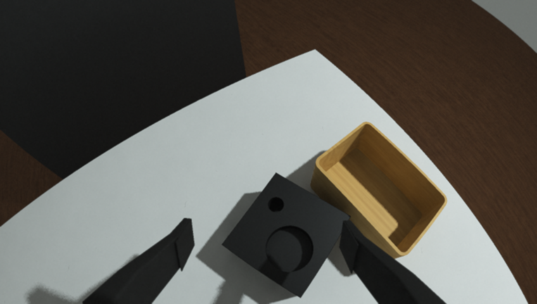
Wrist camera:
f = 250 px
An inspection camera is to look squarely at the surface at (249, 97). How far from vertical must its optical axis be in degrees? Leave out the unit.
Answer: 0
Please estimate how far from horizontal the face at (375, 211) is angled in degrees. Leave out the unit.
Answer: 0
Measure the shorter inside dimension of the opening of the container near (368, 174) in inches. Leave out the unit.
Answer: 2.6
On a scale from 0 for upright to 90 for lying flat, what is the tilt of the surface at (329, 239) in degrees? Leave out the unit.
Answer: 90
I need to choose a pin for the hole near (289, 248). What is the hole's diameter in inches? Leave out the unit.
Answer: 1.4
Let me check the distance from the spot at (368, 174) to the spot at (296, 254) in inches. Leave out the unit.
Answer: 4.4
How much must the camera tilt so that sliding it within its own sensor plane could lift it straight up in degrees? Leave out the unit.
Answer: 59
